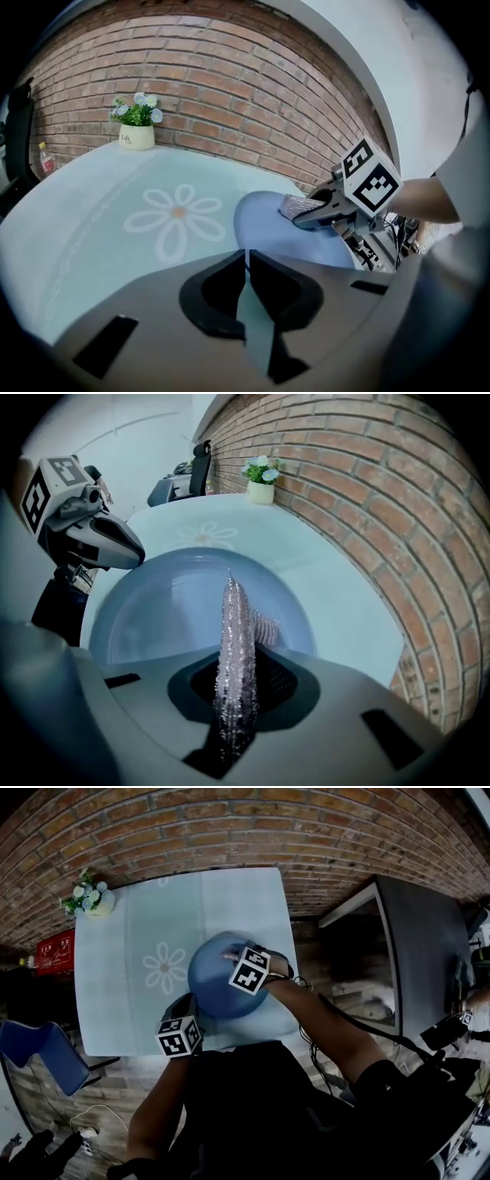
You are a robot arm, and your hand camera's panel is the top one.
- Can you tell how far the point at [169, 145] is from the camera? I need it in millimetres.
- About 382 mm.
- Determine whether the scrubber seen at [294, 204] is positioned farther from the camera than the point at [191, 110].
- No.
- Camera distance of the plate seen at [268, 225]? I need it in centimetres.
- About 21.0 cm.
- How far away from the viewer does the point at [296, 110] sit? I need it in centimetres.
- About 39.9 cm.
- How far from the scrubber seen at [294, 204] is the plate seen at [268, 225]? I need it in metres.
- About 0.064 m.
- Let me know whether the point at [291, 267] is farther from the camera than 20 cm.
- No.
